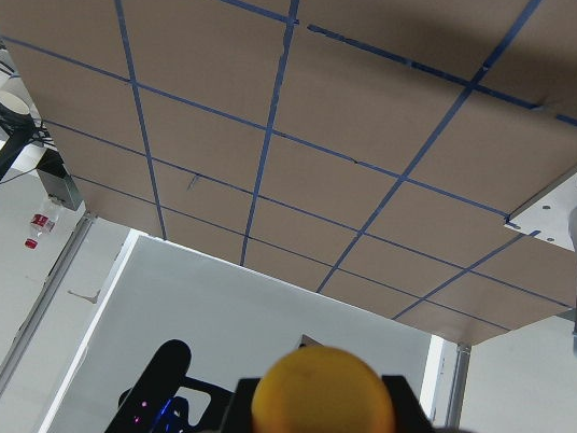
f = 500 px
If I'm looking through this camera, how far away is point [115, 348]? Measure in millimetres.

About 2430 millimetres

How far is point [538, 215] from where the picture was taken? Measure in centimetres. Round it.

About 81 centimetres

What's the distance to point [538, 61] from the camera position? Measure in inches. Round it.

About 23 inches

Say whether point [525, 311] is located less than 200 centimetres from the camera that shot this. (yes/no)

Yes

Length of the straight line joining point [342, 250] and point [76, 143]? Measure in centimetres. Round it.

About 64 centimetres

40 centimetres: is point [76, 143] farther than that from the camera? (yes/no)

Yes

